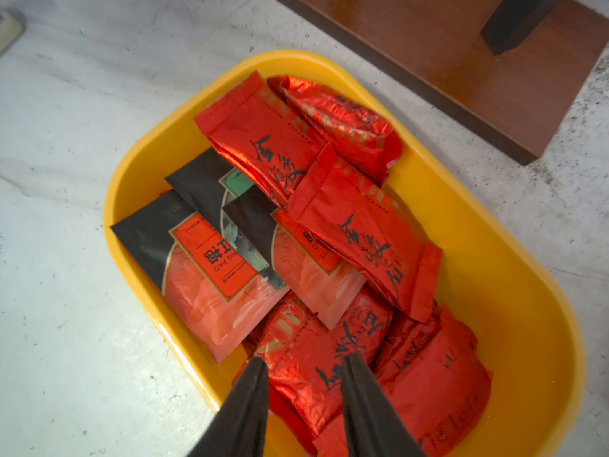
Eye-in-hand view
Given the red packet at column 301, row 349, is the red foil pouch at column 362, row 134 down or up from it in the picture? -> Up
To reach the red foil pouch, which way would the red tea bag at column 260, row 135 need to slide across the image, right or left? -> Right
Answer up or down. In the frame, which way is the red tea bag at column 260, row 135 from the red packet? -> Up
Along the gripper's pointing axis, does a displacement of 20 cm leave the fingertips short of the plane level with the red foil pouch? Yes or no? -> No
